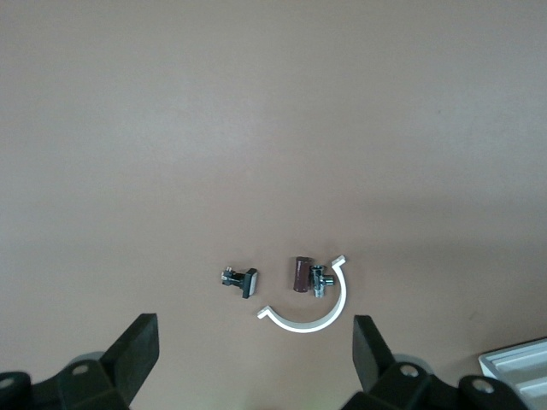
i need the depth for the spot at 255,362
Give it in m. 0.665 m
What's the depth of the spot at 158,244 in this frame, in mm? 644 mm
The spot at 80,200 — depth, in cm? 64.3 cm
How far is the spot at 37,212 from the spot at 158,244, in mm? 255 mm
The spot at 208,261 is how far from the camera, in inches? 25.3 in
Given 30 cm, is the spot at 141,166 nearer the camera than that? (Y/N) N
